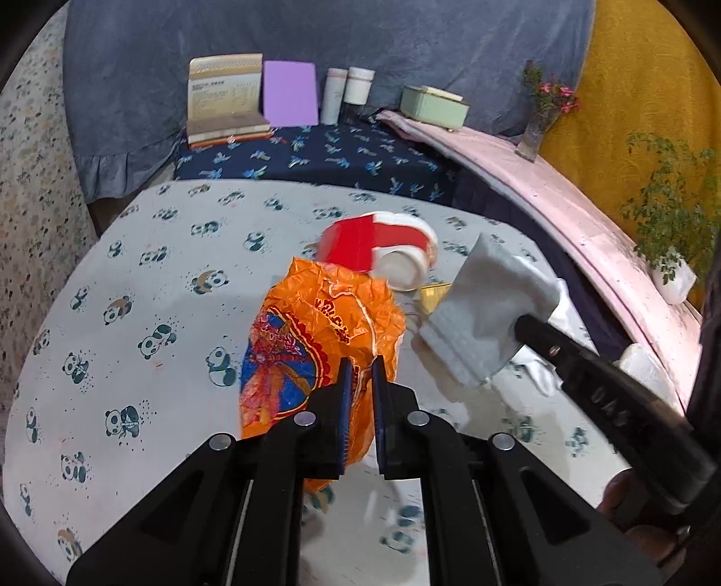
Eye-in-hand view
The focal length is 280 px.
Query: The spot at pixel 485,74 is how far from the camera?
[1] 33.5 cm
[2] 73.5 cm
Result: [2]
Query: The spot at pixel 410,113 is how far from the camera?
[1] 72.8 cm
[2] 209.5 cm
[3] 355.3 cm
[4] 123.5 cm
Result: [1]
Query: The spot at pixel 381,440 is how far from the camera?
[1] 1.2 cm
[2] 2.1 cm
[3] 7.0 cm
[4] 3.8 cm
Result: [3]
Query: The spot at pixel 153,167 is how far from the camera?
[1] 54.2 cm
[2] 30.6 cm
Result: [1]
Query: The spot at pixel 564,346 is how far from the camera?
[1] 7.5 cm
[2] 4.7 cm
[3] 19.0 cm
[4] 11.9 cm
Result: [4]
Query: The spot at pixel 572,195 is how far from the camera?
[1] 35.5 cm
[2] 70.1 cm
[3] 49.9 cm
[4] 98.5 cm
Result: [2]
